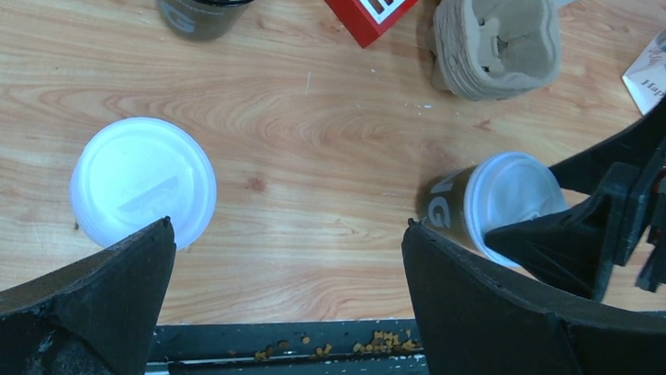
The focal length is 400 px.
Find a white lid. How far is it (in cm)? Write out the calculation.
Position in the image: (142, 178)
Opposite edges: (71, 182), (215, 184)
Span in the image = √((215 - 71)² + (184 - 182)²) = 144 px
Physical span ≈ 9.2 cm
Depth = focal length · physical span / span in the image = 400 · 9.2 / 144 = 25.6 cm
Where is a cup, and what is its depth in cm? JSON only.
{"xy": [494, 195], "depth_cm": 29.3}
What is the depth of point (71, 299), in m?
0.079
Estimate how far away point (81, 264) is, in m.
0.099
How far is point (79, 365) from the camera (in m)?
0.082
